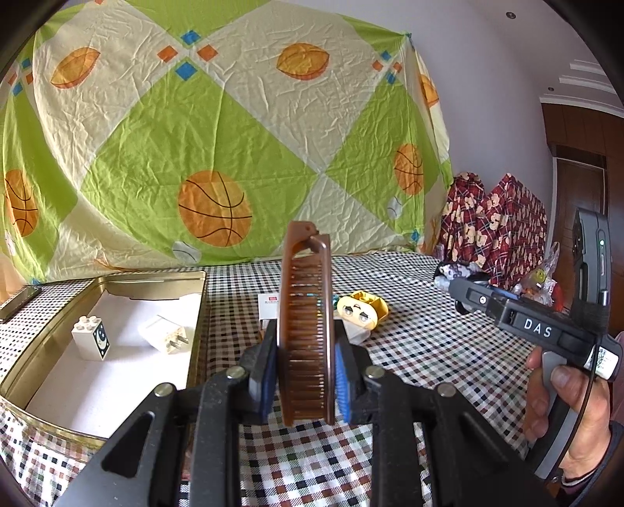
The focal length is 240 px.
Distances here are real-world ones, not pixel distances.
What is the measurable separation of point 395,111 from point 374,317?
2.023 feet

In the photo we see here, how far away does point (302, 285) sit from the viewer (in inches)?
4.32

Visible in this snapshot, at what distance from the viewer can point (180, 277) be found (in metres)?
0.325

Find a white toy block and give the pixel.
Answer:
(92, 337)

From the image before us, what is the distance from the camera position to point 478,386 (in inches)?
7.07

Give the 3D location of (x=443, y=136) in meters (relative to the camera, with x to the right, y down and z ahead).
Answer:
(0.469, -0.440, 0.620)

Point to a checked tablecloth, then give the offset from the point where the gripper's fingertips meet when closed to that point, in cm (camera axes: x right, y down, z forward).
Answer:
[410,351], offset (12.7, 6.7, 12.5)

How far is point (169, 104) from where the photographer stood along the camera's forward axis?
33.4 cm

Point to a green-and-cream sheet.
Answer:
(218, 128)

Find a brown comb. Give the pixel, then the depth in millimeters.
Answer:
(306, 323), 103 millimeters

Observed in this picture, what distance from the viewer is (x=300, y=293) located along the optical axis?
10.8 cm

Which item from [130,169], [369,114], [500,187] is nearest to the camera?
[130,169]

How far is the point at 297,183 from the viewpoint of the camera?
0.509 metres

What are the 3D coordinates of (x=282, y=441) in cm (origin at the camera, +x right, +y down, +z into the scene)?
(-1.7, 13.1, 14.3)

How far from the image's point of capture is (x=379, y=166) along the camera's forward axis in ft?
1.924

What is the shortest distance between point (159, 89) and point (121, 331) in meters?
0.448

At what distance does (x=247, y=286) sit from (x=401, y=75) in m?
0.768

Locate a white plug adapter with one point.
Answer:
(168, 333)

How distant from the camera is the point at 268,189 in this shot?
1.588 ft

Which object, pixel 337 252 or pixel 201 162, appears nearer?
pixel 201 162

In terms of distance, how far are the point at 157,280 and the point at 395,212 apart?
622 mm

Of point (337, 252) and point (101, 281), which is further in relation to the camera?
point (337, 252)
